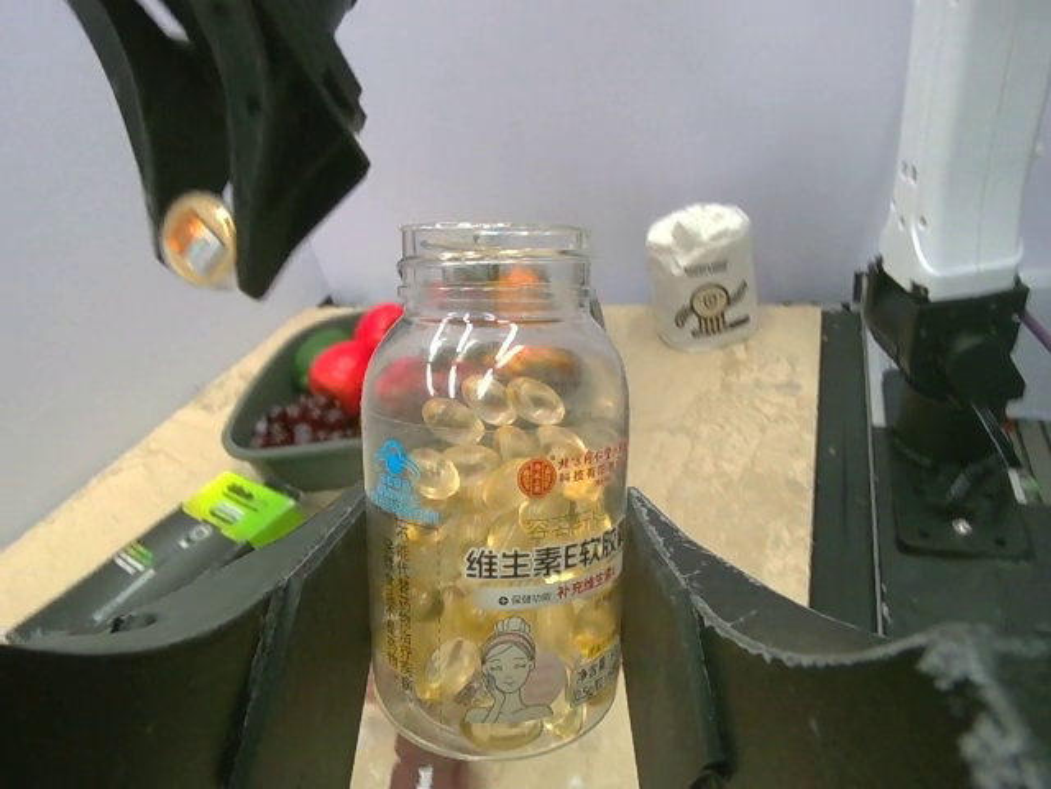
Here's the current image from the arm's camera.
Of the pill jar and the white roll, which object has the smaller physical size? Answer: pill jar
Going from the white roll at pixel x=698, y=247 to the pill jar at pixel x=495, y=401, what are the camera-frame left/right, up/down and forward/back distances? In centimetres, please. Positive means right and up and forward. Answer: -15.6, -14.0, -48.5
